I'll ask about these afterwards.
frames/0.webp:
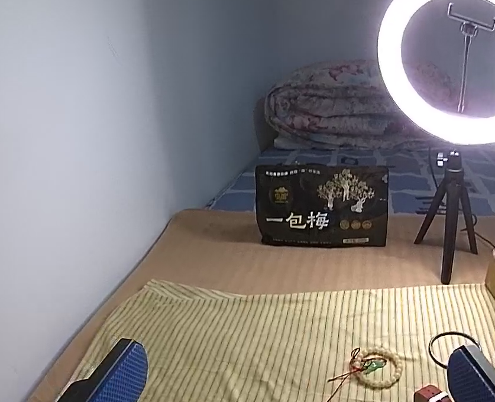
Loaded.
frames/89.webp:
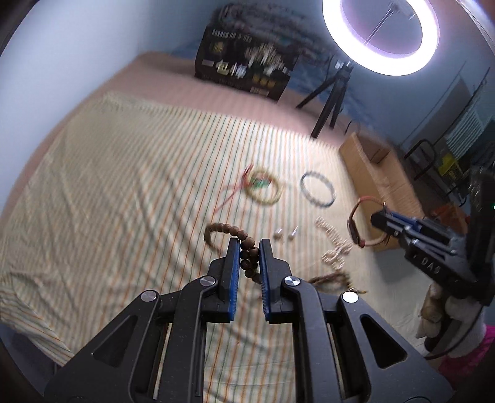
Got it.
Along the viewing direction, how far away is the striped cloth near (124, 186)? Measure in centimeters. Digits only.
21.4
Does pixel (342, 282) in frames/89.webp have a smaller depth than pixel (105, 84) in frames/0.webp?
yes
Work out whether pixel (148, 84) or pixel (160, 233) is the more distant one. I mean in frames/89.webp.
pixel (148, 84)
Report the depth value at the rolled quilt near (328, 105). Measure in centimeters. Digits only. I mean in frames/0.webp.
126.7
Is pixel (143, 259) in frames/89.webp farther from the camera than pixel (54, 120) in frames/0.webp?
no
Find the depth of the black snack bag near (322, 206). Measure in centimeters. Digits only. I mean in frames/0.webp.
63.2
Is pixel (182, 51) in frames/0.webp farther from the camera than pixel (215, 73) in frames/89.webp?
yes
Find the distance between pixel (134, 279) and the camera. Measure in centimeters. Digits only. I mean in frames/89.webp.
16.5
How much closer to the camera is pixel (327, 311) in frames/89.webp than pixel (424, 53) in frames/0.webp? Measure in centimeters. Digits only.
141.6
